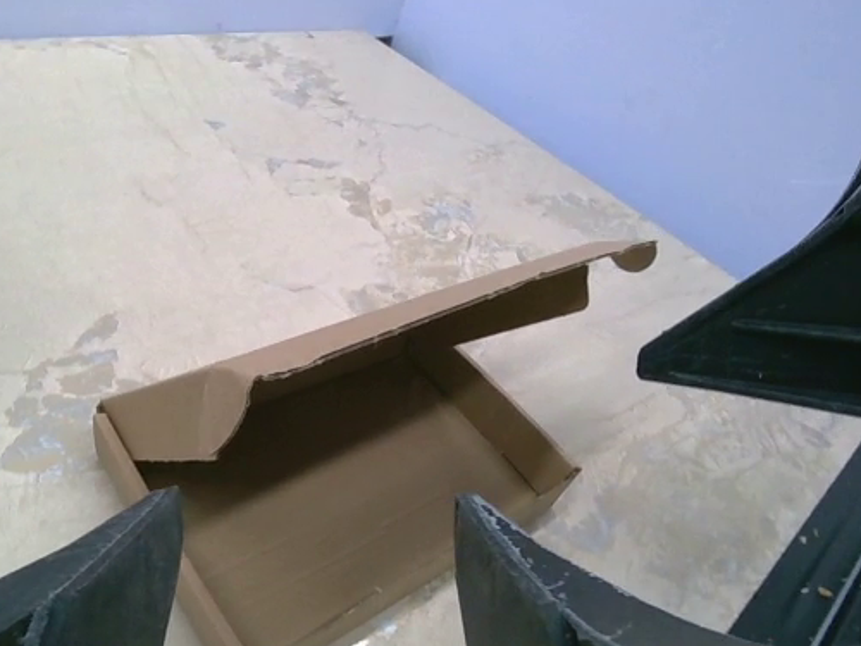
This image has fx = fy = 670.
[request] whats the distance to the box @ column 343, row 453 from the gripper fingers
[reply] 20.7 cm
